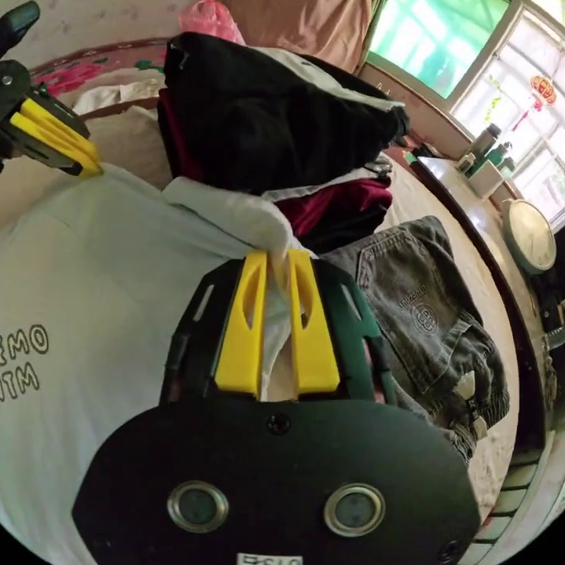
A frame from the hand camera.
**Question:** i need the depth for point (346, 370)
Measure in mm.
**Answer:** Looks like 66 millimeters.

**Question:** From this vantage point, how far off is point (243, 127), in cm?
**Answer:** Its depth is about 10.7 centimeters.

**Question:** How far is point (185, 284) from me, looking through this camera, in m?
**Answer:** Close to 0.190 meters.

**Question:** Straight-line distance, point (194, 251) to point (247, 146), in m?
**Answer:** I get 0.122 meters.

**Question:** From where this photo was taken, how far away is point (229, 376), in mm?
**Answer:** I'd estimate 64 millimeters.

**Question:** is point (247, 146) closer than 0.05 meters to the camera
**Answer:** no

